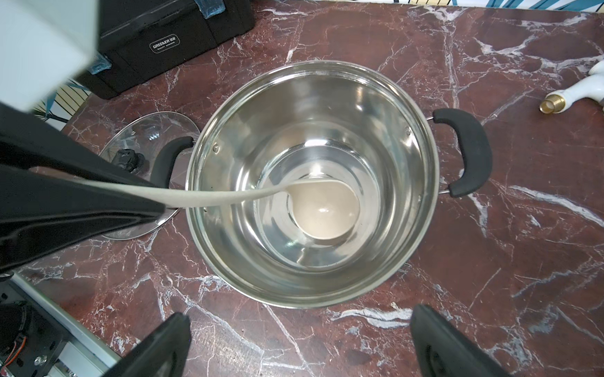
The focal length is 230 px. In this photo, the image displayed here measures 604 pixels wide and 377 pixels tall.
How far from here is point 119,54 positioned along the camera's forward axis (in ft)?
1.501

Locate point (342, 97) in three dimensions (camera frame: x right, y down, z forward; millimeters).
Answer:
(52, -109, 297)

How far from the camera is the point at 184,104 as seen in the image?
1.568 feet

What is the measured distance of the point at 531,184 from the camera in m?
0.303

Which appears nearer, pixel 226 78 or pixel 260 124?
pixel 260 124

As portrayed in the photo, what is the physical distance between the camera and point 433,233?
304 millimetres

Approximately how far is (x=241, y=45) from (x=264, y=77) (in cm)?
28.4

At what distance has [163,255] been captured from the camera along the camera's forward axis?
36.4 centimetres

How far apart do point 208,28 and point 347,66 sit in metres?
0.370

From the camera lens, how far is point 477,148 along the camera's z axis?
0.205 m

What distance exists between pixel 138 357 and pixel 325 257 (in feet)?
0.857

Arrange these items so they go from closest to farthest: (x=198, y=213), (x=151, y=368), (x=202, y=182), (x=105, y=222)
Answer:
(x=151, y=368) < (x=105, y=222) < (x=198, y=213) < (x=202, y=182)

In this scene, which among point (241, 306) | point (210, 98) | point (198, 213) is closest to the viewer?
point (198, 213)

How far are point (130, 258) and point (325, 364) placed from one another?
0.330 m

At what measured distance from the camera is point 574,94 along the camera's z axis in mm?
311

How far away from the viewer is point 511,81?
358 mm

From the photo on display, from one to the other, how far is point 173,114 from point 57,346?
1.275 ft

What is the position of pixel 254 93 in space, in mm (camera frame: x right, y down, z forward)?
(-61, -116, 300)

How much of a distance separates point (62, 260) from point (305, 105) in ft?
1.570

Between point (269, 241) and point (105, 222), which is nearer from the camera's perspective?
point (105, 222)

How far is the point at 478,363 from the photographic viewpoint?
0.209ft

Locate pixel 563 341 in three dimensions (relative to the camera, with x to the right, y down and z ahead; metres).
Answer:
(0.268, 0.146, 0.245)

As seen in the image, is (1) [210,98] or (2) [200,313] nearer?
(2) [200,313]
